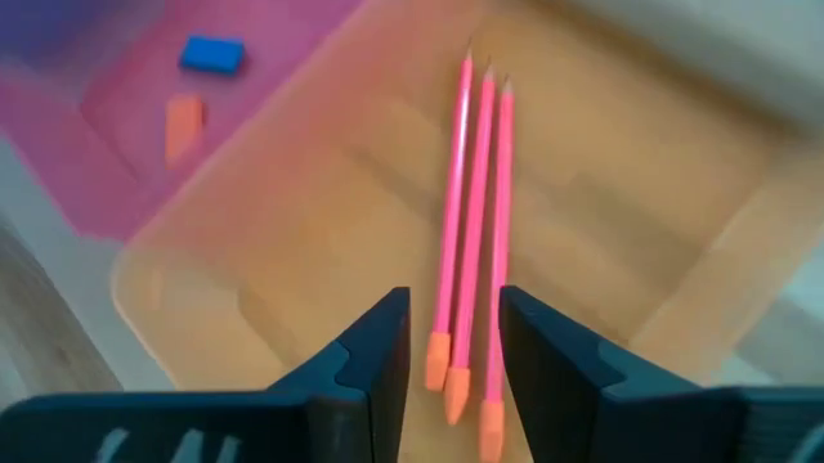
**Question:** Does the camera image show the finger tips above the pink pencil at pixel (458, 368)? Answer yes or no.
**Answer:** Yes.

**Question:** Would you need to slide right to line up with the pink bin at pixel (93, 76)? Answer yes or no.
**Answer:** No.

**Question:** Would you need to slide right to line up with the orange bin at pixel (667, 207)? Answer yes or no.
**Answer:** Yes.

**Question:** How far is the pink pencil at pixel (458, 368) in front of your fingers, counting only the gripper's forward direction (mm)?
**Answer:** 63

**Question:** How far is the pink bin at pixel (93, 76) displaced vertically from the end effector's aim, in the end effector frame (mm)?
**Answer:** up: 57

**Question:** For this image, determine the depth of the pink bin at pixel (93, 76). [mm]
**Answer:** 296

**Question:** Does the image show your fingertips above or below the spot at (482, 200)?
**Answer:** Below.

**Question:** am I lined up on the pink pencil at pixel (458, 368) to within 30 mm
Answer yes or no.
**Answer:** No.

